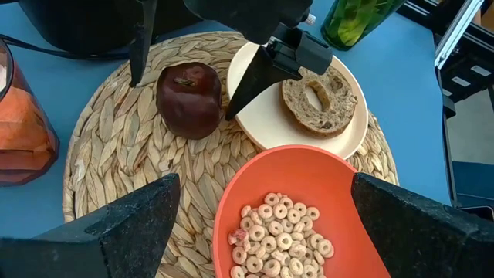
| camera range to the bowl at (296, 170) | 9.1 in |
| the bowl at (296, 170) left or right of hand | right |
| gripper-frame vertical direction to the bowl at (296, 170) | down |
